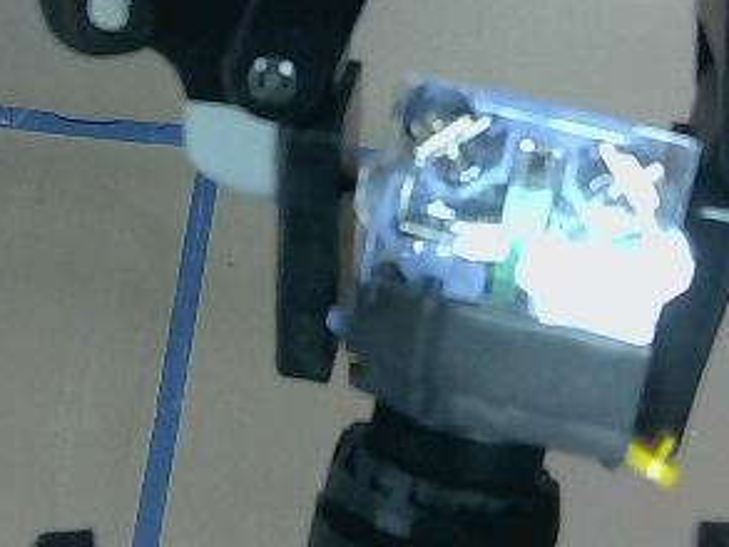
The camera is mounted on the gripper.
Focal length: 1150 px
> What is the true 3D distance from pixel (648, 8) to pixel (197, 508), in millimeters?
Approximately 290 mm.
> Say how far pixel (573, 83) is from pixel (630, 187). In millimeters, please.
Approximately 389 mm.
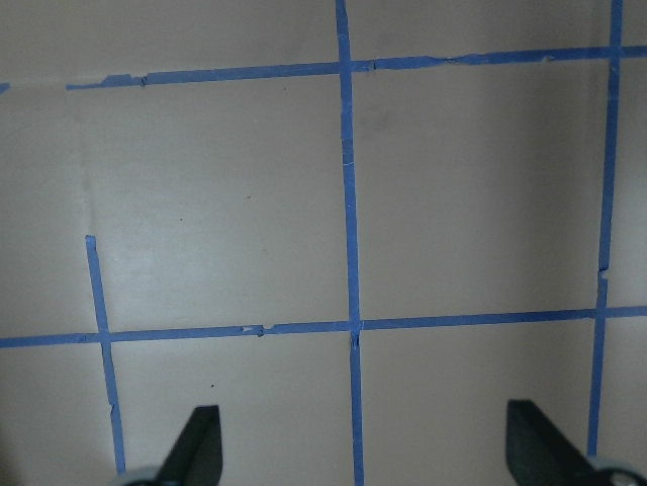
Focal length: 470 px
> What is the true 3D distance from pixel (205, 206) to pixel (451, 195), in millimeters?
Approximately 227 mm.
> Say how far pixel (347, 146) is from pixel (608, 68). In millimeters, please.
Approximately 239 mm.
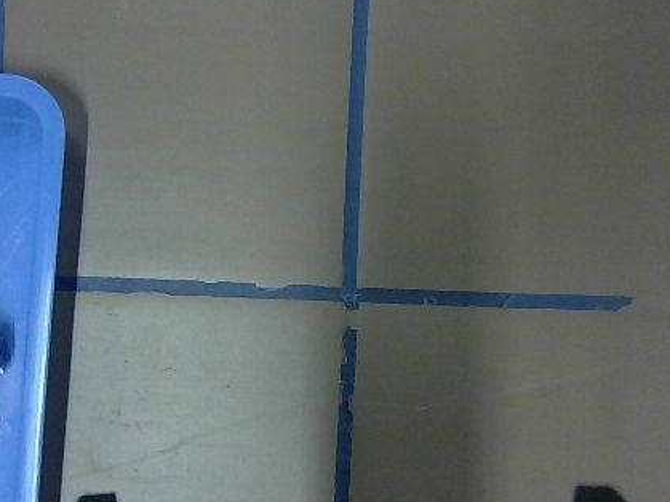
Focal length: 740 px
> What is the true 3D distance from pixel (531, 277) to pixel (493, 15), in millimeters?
Approximately 174 mm.
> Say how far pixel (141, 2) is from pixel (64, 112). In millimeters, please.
Approximately 88 mm.
